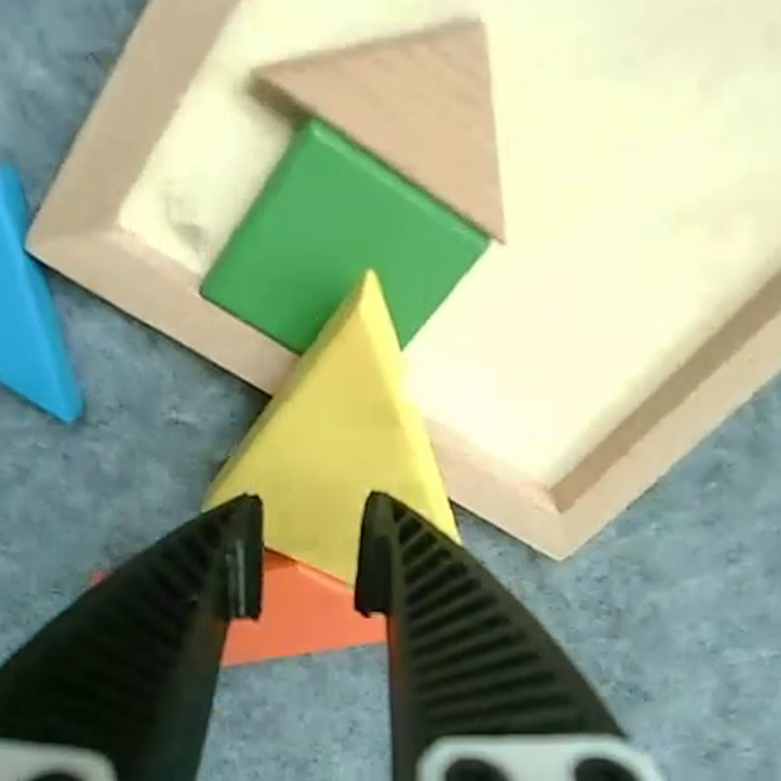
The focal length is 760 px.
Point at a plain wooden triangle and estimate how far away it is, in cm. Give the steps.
Pixel: (400, 114)
Edge pixels: (379, 158), (472, 18)
Size in the image = √((472 - 379)² + (158 - 18)²) = 168 px
True size ≈ 2.4 cm
Depth = focal length × true size / size in the image = 760 × 2.4 / 168 = 10.9 cm
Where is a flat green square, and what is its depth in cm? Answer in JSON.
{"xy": [343, 239], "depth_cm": 12.6}
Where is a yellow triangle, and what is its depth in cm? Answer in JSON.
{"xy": [336, 434], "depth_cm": 13.1}
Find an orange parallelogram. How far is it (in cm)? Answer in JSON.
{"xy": [275, 627], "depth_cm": 16.6}
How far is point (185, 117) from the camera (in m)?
0.124
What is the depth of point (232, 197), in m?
0.130
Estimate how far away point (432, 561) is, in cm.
10.6
